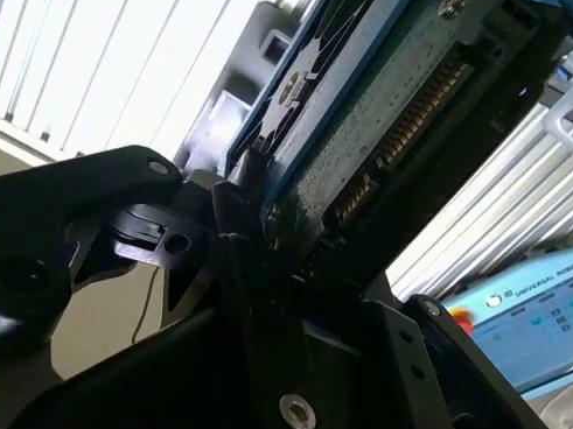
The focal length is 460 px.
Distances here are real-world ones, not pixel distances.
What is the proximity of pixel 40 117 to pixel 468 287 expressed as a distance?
53.3 cm

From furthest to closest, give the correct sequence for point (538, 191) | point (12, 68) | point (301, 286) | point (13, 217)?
point (538, 191) → point (12, 68) → point (301, 286) → point (13, 217)

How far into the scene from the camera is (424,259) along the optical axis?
56.9cm

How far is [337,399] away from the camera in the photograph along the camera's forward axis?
81 millimetres

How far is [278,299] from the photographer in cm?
8.5

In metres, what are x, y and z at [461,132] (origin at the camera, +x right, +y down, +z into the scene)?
(0.033, -0.015, 0.087)

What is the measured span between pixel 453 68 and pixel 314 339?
58 mm

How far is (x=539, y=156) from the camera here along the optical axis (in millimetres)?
499

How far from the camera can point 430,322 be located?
11.5cm

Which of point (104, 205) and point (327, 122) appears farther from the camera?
point (327, 122)

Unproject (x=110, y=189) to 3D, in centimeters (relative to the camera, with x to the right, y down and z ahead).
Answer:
(-3.5, -0.5, 9.0)

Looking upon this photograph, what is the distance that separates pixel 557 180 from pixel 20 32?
57.7 cm

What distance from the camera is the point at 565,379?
63.5 centimetres

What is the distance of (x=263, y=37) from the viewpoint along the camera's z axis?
43.4cm

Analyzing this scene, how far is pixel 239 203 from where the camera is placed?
11.5 centimetres

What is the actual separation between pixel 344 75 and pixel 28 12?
434 millimetres

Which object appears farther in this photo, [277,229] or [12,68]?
[12,68]

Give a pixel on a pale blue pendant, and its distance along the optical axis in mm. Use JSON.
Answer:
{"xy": [549, 320], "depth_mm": 576}
